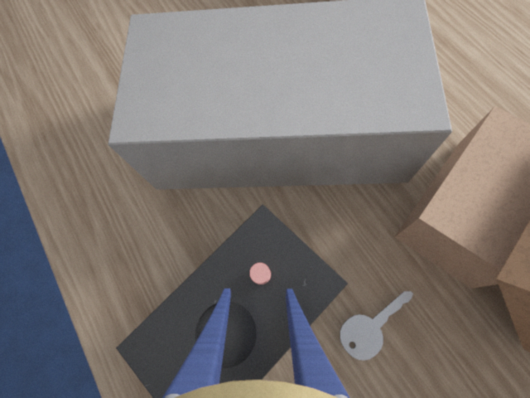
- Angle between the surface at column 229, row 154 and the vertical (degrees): 0°
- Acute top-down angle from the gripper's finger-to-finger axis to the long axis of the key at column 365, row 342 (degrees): 47°
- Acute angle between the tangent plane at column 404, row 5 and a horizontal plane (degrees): 0°
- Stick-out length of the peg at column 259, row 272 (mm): 7 mm
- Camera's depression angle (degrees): 70°
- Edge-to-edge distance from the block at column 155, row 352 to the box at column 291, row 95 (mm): 28 mm
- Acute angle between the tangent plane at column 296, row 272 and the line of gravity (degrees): 90°
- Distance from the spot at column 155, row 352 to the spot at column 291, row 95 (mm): 146 mm
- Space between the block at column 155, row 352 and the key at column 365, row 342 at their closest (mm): 16 mm
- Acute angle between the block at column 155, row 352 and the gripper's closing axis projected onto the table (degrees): 46°
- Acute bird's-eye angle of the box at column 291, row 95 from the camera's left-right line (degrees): 0°
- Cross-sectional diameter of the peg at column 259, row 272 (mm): 10 mm
